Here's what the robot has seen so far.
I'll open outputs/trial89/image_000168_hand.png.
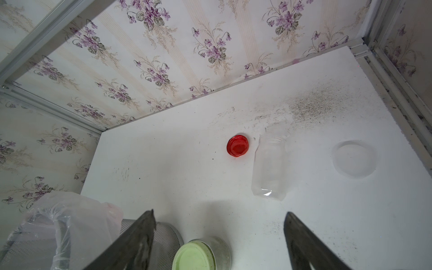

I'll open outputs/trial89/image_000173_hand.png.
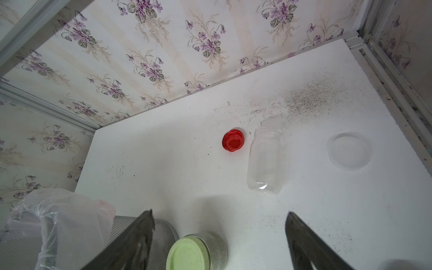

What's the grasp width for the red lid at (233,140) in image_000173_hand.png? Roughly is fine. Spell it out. seven centimetres
